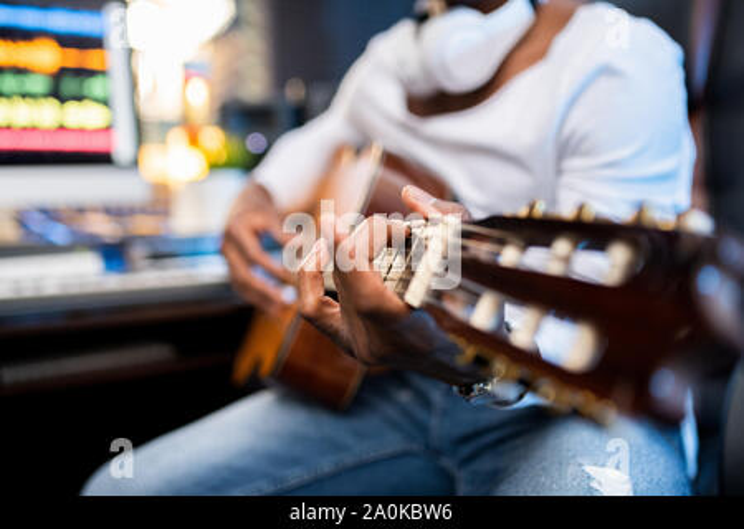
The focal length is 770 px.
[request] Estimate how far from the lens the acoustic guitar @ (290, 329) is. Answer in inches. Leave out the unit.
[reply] 37.9
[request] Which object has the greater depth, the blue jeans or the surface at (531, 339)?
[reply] blue jeans
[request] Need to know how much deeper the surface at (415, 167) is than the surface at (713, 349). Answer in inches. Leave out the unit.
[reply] 17.8
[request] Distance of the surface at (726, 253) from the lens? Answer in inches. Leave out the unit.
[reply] 18.1
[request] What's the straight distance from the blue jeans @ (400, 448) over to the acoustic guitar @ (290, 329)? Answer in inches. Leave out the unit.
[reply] 7.9
